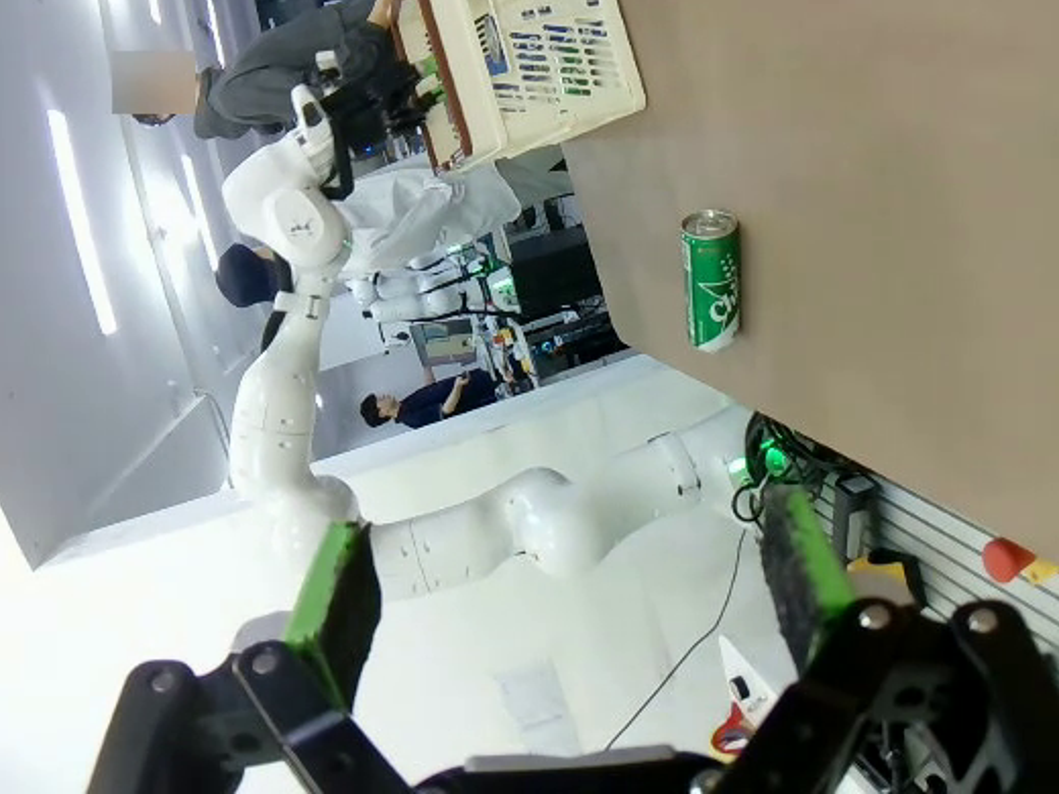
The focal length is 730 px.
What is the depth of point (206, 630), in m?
1.24
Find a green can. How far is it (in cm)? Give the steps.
Position in the image: (711, 277)
Edge pixels: (710, 210), (710, 351)
Size in pixels = 351 - 210 = 141 px
Real size ~ 13.7 cm
Distance from the camera = focal length * real size / size in pixels = 730 * 13.7 / 141 = 70.9 cm
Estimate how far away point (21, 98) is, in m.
2.50
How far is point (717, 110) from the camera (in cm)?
62.4
